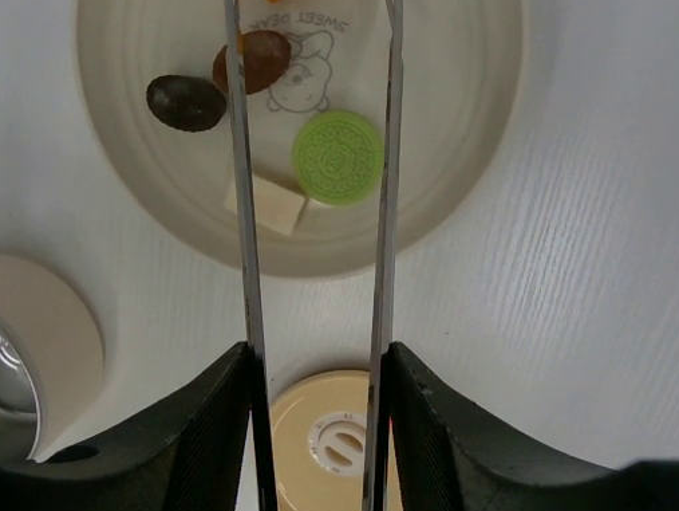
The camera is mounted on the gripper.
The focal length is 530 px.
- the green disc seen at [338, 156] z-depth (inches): 9.7
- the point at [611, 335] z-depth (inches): 10.3
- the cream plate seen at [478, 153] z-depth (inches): 9.3
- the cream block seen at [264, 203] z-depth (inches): 9.9
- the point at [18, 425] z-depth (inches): 12.1
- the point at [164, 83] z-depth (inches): 9.2
